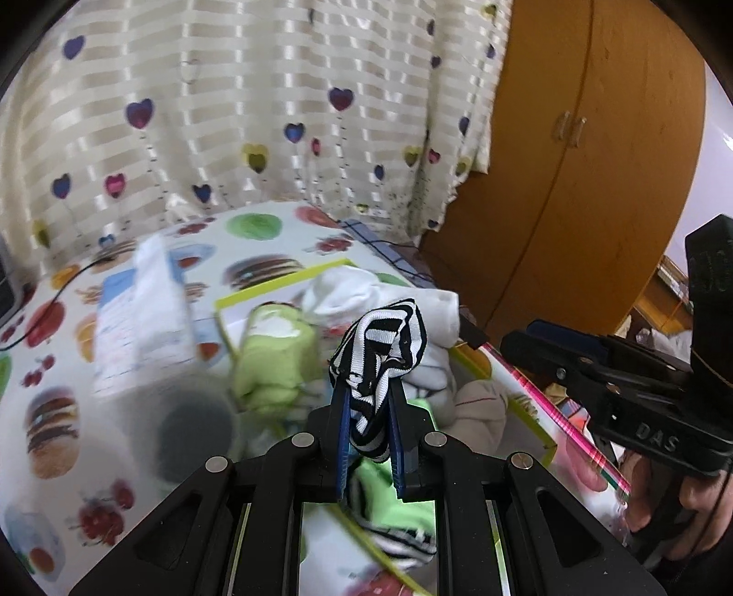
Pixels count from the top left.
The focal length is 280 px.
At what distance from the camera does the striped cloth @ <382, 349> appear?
Relative to the camera, the striped cloth @ <382, 349> sits at a depth of 0.112 meters.

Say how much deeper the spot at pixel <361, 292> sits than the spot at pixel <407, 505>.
From the viewpoint, the spot at pixel <361, 292> is farther than the spot at pixel <407, 505> by approximately 0.073 meters.

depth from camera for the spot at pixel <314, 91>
From the viewpoint of this photo, the spot at pixel <314, 91> is 0.475 meters away.

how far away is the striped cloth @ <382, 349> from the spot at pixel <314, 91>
From the spot at pixel <314, 91> to the striped cloth @ <382, 349> it is 0.628 meters.

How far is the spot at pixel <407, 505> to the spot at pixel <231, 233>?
The spot at pixel <231, 233> lies at a distance from the spot at pixel <407, 505> of about 0.407 meters.

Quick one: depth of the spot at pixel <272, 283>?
The camera sees the spot at pixel <272, 283> at a depth of 0.263 meters.

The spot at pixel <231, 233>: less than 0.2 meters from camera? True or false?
False.

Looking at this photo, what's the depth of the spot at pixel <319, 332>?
Along the camera's viewing axis, the spot at pixel <319, 332> is 0.205 meters out.

